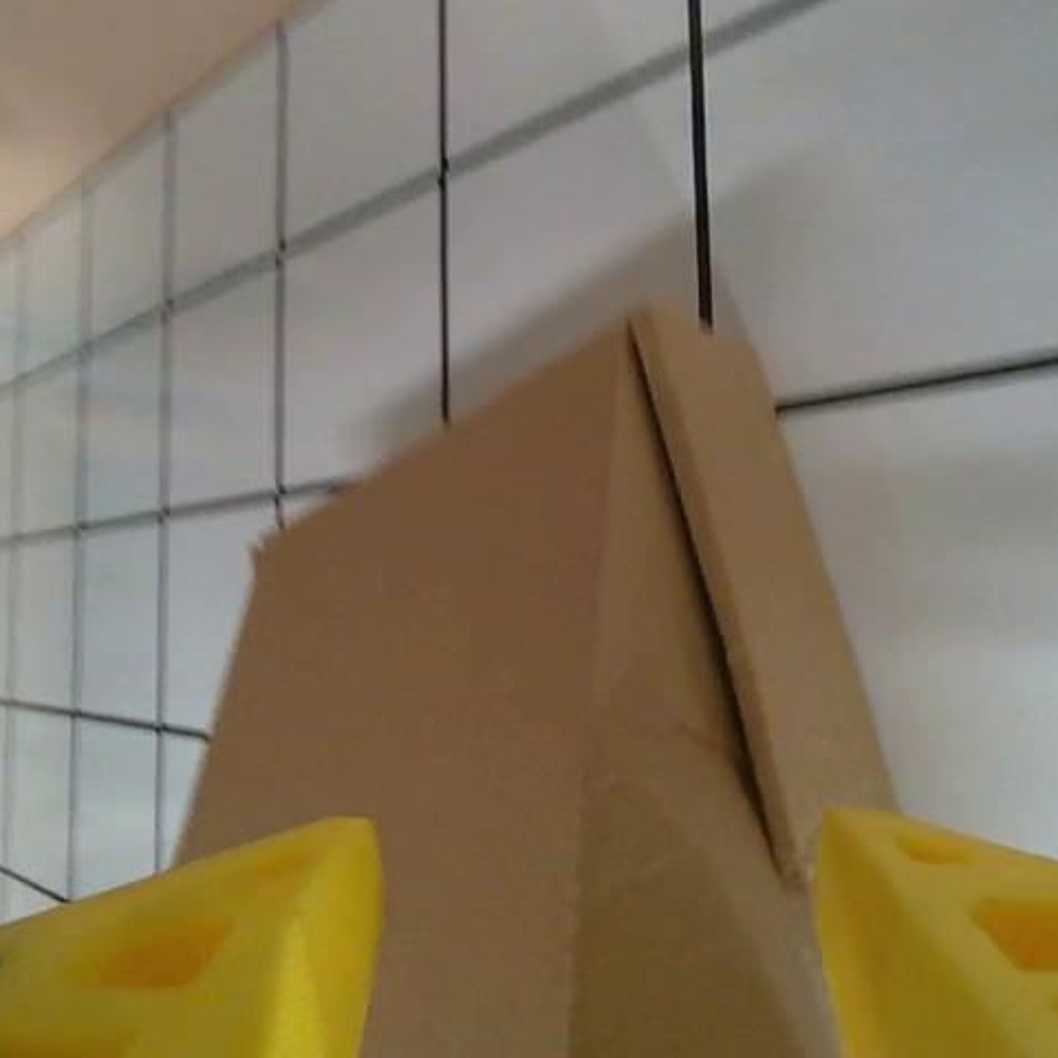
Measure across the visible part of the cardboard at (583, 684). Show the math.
Actual size ≈ 15.9 cm
Opposite edges: (228, 687), (857, 682)
Size in pixels = √((857 - 228)² + (687 - 682)²) = 629 px
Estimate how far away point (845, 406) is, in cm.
19.9
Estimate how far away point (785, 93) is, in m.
0.212
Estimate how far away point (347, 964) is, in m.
0.083
